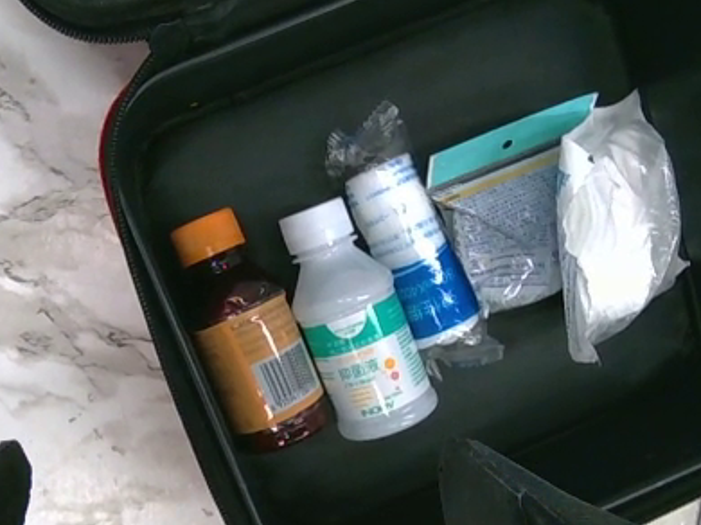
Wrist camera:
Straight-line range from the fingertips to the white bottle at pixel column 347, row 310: 0.151 metres.
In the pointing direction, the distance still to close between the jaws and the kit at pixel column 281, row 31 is 0.163 metres.
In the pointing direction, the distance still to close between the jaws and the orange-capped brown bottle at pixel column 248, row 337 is 0.112 metres.
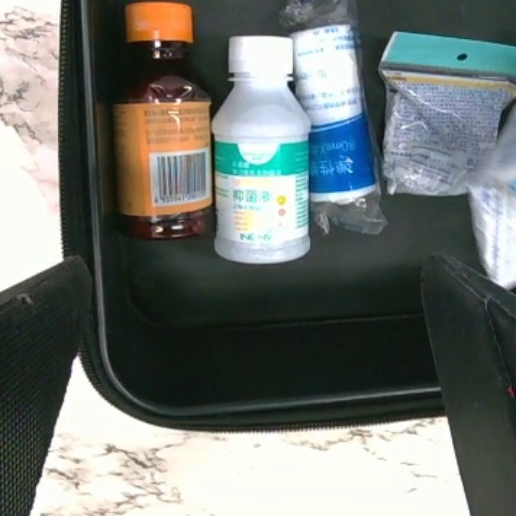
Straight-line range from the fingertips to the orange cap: 0.136 metres.
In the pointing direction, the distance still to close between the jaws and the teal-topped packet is 0.134 metres.
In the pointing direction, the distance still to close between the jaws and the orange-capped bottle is 0.100 metres.
